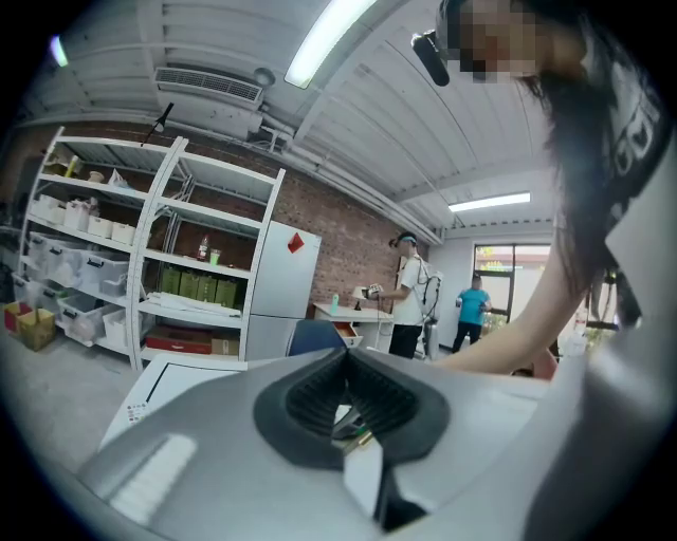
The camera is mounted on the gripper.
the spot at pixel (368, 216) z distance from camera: 2.706 m
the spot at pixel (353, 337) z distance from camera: 1.693 m
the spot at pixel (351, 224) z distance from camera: 2.521 m
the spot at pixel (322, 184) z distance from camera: 2.206 m
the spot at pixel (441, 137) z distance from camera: 1.311 m
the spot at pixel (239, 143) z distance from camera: 1.421 m
